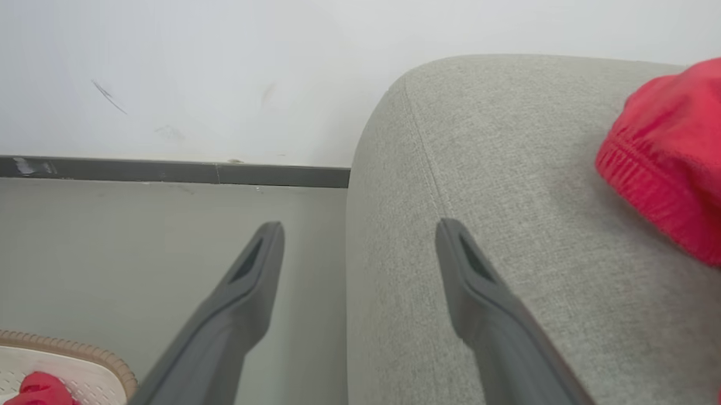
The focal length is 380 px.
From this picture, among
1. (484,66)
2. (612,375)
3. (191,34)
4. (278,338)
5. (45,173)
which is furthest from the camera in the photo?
(45,173)

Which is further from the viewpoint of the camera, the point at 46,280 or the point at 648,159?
the point at 46,280

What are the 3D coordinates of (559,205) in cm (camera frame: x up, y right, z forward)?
(-0.2, 9.6, 19.1)

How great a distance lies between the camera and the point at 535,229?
18.5 centimetres

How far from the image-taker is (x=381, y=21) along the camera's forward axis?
599 millimetres

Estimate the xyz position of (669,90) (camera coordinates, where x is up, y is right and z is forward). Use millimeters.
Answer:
(44, 122, 159)

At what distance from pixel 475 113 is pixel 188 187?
2.066 feet

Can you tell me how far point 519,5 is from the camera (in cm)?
59.2

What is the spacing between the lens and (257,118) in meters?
0.69

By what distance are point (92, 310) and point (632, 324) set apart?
624 millimetres

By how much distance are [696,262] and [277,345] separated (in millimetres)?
468

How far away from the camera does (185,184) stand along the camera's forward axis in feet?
2.46

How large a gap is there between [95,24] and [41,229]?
0.35 metres

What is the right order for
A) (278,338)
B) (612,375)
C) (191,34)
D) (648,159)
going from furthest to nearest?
(191,34), (278,338), (648,159), (612,375)

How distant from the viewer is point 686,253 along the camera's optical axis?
157mm

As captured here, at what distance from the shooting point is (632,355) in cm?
13.2

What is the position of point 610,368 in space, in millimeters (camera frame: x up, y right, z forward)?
(-58, 88, 131)

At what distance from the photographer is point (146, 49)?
607mm

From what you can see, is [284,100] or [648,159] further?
[284,100]

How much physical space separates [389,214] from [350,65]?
1.438 ft

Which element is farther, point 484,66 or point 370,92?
point 370,92

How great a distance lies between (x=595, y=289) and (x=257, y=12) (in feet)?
1.92

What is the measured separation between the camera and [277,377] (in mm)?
473
